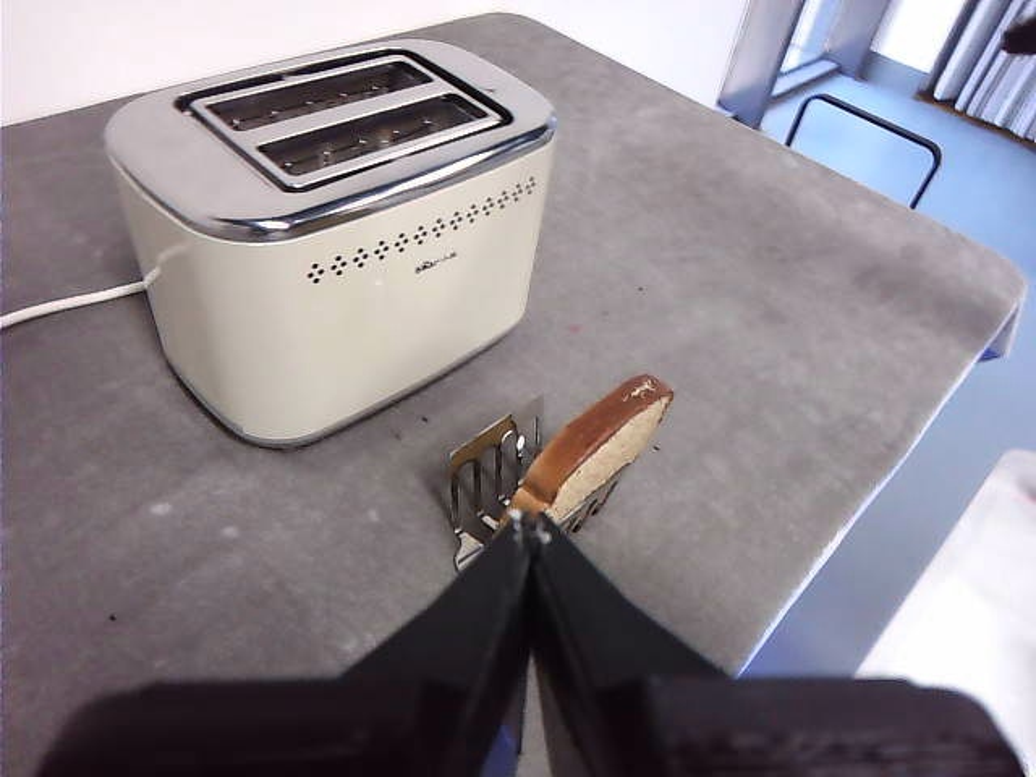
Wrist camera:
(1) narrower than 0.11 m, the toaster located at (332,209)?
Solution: no
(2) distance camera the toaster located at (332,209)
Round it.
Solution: 36 cm
